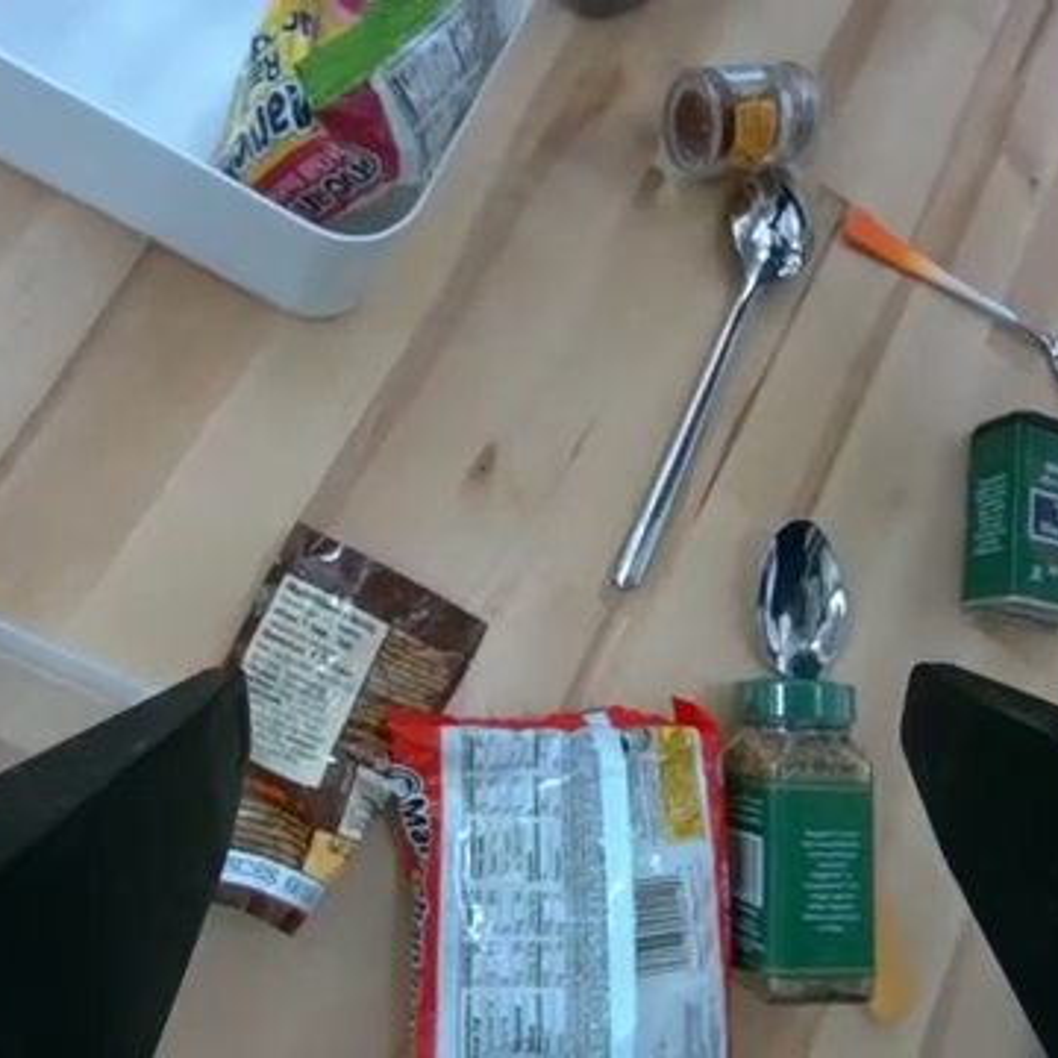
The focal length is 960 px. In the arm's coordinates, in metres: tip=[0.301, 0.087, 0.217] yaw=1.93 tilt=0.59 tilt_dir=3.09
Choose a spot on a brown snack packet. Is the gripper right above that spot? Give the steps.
Brown snack packet: pixel (315, 706)
Where the gripper would land: (359, 714)
Error right in the image ~ -0.015 m
Error up in the image ~ 0.002 m
Image right, in the arm's axes = (cos(yaw), sin(yaw)) = (cos(1.93), sin(1.93)) = (-0.352, 0.936)
Image up, in the arm's axes = (-sin(yaw), cos(yaw)) = (-0.936, -0.352)
Move = error right * image right + error up * image up = -0.015 * (-0.352, 0.936) + 0.002 * (-0.936, -0.352) = (0.003, -0.015) m
New position = tip + move = (0.301, 0.087) + (0.003, -0.015) = (0.304, 0.072) m
Distance to move = sqrt(0.003**2 + (-0.015)**2) = 0.015 m
Lined up (within 0.02 m)? 0.015 < 0.02, so yes
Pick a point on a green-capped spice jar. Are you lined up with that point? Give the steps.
Green-capped spice jar: pixel (806, 839)
Where the gripper would land: (359, 714)
Error right in the image ~ 0.148 m
Error up in the image ~ -0.042 m
Image right, in the arm's axes = (cos(yaw), sin(yaw)) = (cos(1.93), sin(1.93)) = (-0.352, 0.936)
Image up, in the arm's axes = (-sin(yaw), cos(yaw)) = (-0.936, -0.352)
Move = error right * image right + error up * image up = 0.148 * (-0.352, 0.936) + (-0.042) * (-0.936, -0.352) = (-0.013, 0.153) m
New position = tip + move = (0.301, 0.087) + (-0.013, 0.153) = (0.288, 0.240) m
Distance to move = sqrt((-0.013)**2 + 0.153**2) = 0.154 m
Lined up (within 0.02 m)? 0.154 >= 0.02, so no
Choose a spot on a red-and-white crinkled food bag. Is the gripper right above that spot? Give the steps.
Red-and-white crinkled food bag: pixel (559, 886)
Where the gripper would land: (359, 714)
Error right in the image ~ 0.062 m
Error up in the image ~ -0.054 m
Image right, in the arm's axes = (cos(yaw), sin(yaw)) = (cos(1.93), sin(1.93)) = (-0.352, 0.936)
Image up, in the arm's axes = (-sin(yaw), cos(yaw)) = (-0.936, -0.352)
Move = error right * image right + error up * image up = 0.062 * (-0.352, 0.936) + (-0.054) * (-0.936, -0.352) = (0.029, 0.077) m
New position = tip + move = (0.301, 0.087) + (0.029, 0.077) = (0.330, 0.164) m
Distance to move = sqrt(0.029**2 + 0.077**2) = 0.082 m
Lined up (within 0.02 m)? 0.082 >= 0.02, so no
